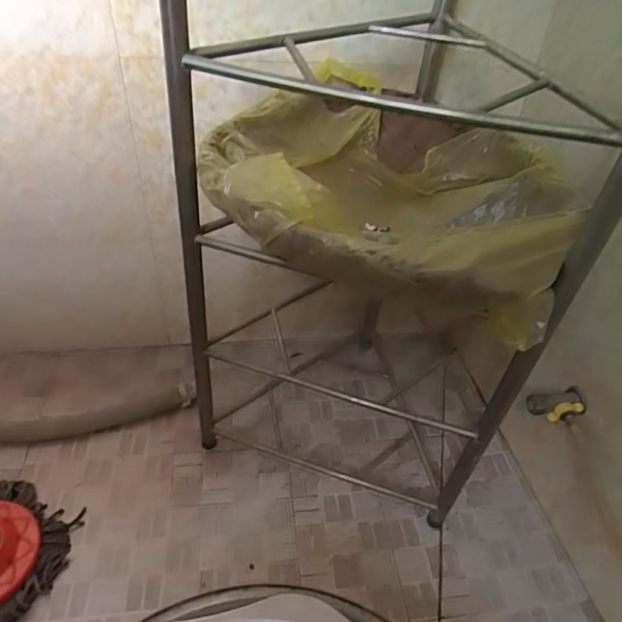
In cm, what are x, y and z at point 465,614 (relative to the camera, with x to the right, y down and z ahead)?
(22.4, 43.8, 70.5)

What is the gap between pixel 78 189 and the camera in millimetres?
803

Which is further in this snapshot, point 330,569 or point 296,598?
point 330,569

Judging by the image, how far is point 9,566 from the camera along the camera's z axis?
669 mm

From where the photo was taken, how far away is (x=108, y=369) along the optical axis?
0.990 m

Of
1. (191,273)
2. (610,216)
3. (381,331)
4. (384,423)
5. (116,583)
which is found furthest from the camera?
(381,331)

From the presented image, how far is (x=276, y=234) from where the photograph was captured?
46.4 centimetres

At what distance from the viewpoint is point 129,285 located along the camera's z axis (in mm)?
953

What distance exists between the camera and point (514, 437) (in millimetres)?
925

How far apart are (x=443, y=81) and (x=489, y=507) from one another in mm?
757

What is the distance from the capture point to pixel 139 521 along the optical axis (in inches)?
30.43

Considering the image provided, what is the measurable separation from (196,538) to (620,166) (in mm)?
739

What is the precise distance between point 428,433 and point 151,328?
59.9 cm

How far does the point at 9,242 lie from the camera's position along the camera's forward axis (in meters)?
0.855

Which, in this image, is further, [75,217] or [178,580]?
[75,217]

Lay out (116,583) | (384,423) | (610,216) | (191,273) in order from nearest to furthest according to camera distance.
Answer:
(610,216) → (191,273) → (116,583) → (384,423)

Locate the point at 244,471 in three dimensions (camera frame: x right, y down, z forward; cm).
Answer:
(-11.7, 27.9, 85.0)

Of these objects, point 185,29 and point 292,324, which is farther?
point 292,324

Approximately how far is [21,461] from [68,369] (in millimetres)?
205

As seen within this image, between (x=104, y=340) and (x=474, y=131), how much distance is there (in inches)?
31.45

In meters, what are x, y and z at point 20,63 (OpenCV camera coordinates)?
(-0.409, -0.348, 0.687)

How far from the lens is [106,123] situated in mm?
752

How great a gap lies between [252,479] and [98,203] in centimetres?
53.8
